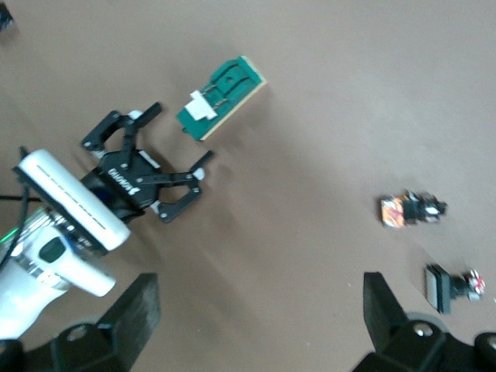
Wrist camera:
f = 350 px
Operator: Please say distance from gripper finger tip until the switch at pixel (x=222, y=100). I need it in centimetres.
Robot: The fingertips are 31.5 centimetres from the switch at pixel (x=222, y=100).
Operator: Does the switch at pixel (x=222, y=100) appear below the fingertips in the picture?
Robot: No.
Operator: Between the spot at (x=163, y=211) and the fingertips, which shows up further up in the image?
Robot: The spot at (x=163, y=211) is further up in the image.
